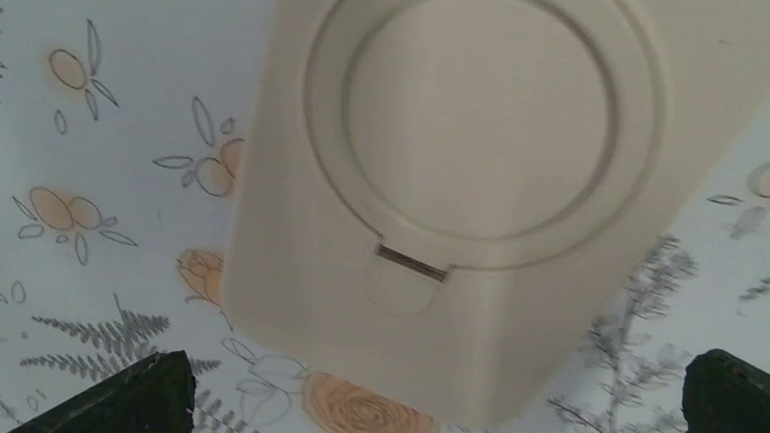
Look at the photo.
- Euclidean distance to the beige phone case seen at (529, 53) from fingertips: 59 mm
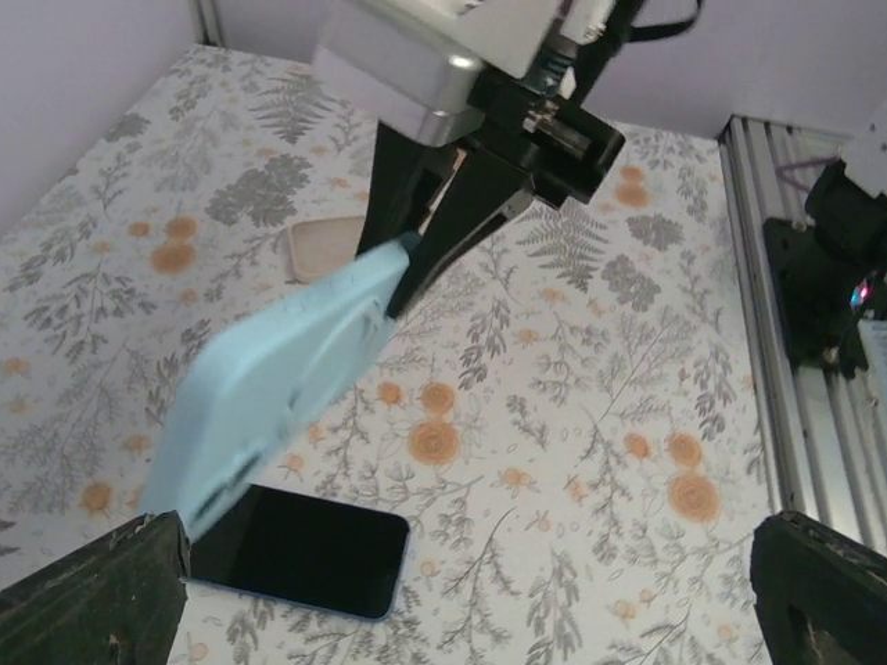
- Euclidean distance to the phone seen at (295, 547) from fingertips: 341 mm
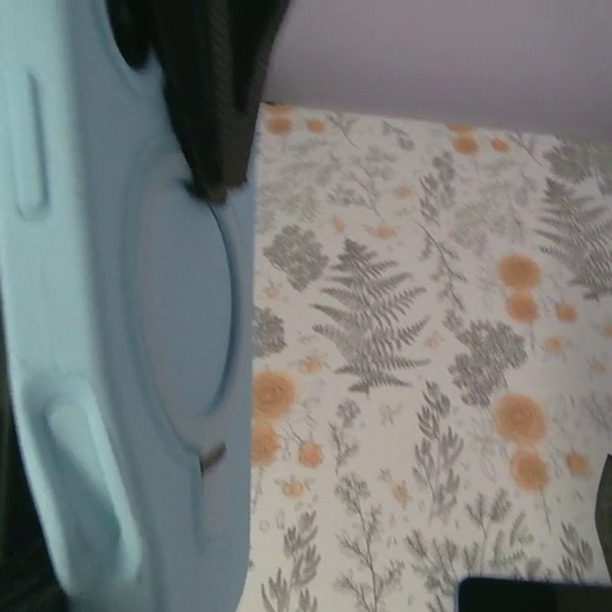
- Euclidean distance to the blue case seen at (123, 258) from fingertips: 60 mm
